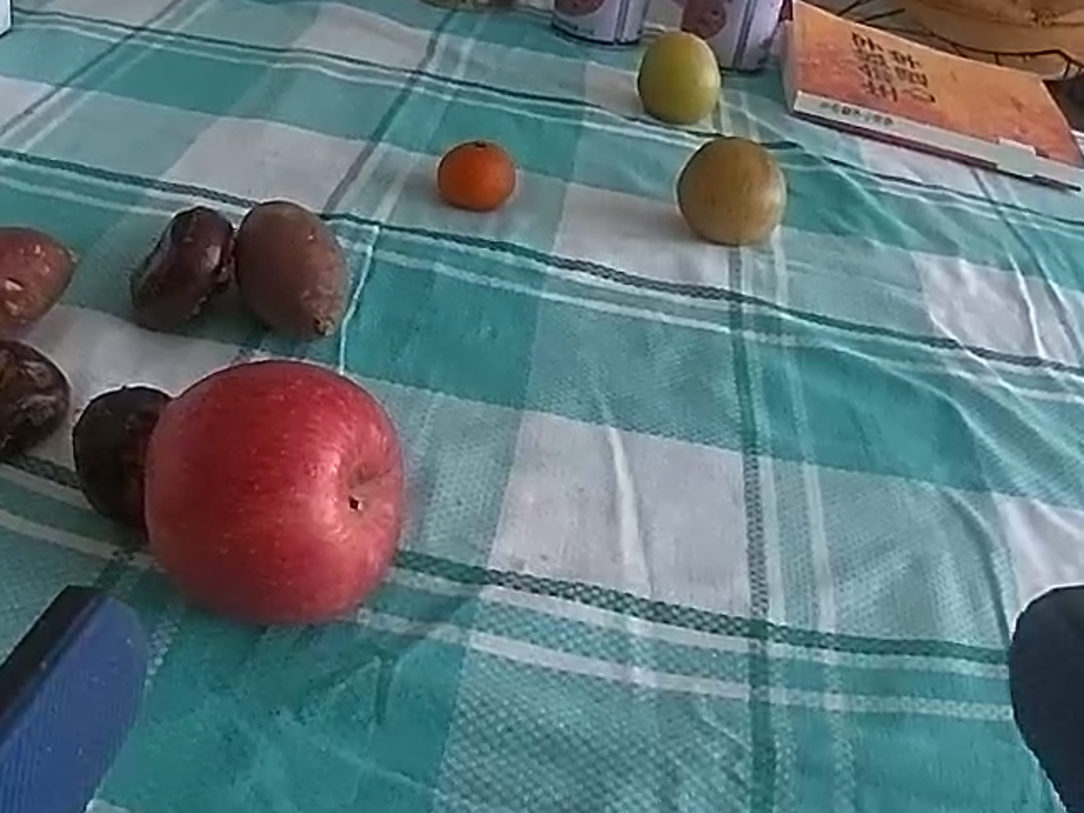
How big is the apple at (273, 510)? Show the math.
True size ≈ 6.4 cm
Edge pixels: (273, 360), (273, 623)
Size in the image = 623 − 360 = 263 px
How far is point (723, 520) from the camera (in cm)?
32.1
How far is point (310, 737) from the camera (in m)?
0.227
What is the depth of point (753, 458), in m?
0.348
